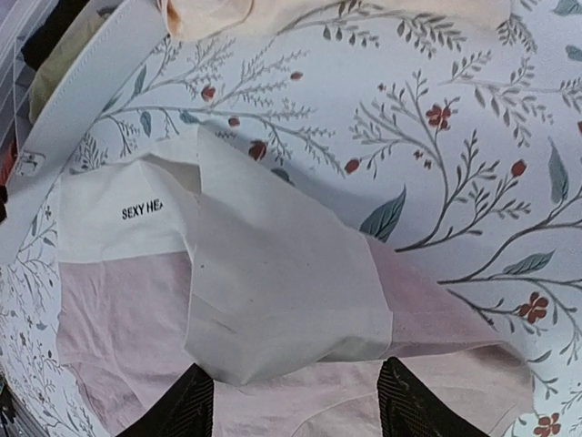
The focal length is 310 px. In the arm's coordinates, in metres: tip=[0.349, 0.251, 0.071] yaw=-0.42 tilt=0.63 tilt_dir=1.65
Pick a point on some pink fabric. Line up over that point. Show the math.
Pink fabric: at (124, 314)
Spot straight below the gripper: (314, 355)
Error right in the picture ≈ -0.151 m
Error up in the picture ≈ -0.005 m, ignoring height (the point only appears above the landing spot because of the viewpoint)
Picture right, in the arm's axes = (cos(yaw), sin(yaw)) = (cos(-0.42), sin(-0.42)) = (0.913, -0.408)
Picture up, in the arm's axes = (-sin(yaw), cos(yaw)) = (0.408, 0.913)
Move = error right · picture right + error up · picture up = -0.151 · (0.913, -0.408) + (-0.005) · (0.408, 0.913) = (-0.140, 0.057) m
Goal = tip + move = (0.349, 0.251) + (-0.140, 0.057) = (0.209, 0.308) m
Length of the move = √((-0.140)² + 0.057²) = 0.151 m
Lined up already (within 0.02 m)? 0.151 ≥ 0.02, so no
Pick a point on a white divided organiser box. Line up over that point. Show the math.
White divided organiser box: at (134, 29)
Spot straight below the gripper: (314, 355)
Error right in the picture ≈ -0.126 m
Error up in the picture ≈ 0.198 m
Picture right, in the arm's axes = (cos(yaw), sin(yaw)) = (cos(-0.42), sin(-0.42)) = (0.913, -0.408)
Picture up, in the arm's axes = (-sin(yaw), cos(yaw)) = (0.408, 0.913)
Move = error right · picture right + error up · picture up = -0.126 · (0.913, -0.408) + 0.198 · (0.408, 0.913) = (-0.034, 0.232) m
Goal = tip + move = (0.349, 0.251) + (-0.034, 0.232) = (0.315, 0.483) m
Length of the move = √((-0.034)² + 0.232²) = 0.234 m
Lined up already (within 0.02 m)? 0.234 ≥ 0.02, so no
